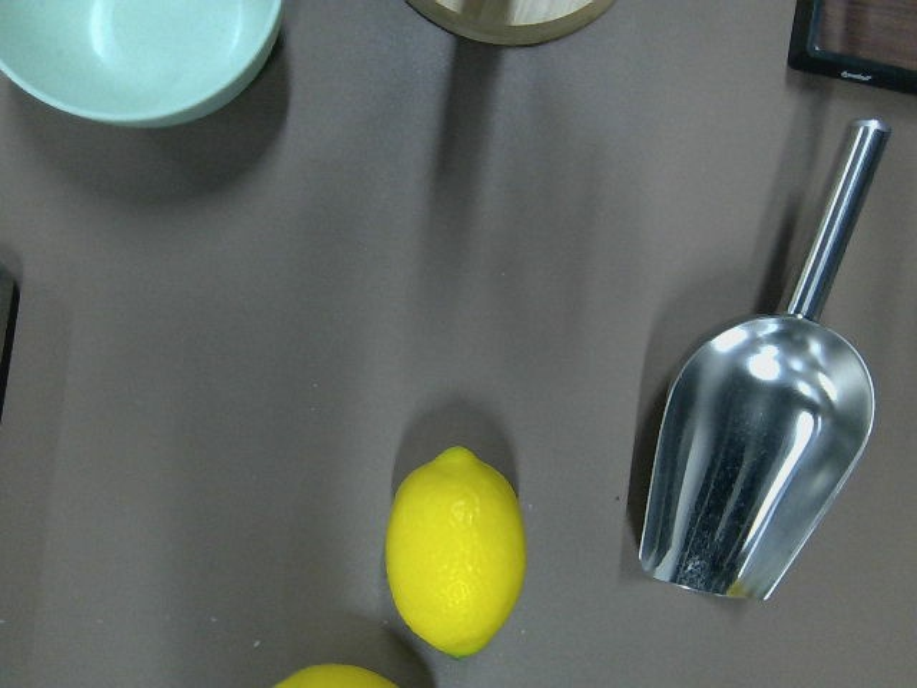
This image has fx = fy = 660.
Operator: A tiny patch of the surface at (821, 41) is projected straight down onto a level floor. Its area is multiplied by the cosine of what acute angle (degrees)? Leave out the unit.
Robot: 7
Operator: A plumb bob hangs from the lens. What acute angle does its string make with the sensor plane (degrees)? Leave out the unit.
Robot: 86
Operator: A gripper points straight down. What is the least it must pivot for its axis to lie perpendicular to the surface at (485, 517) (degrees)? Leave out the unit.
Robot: 32
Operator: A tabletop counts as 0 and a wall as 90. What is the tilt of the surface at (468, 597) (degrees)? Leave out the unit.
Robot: 8
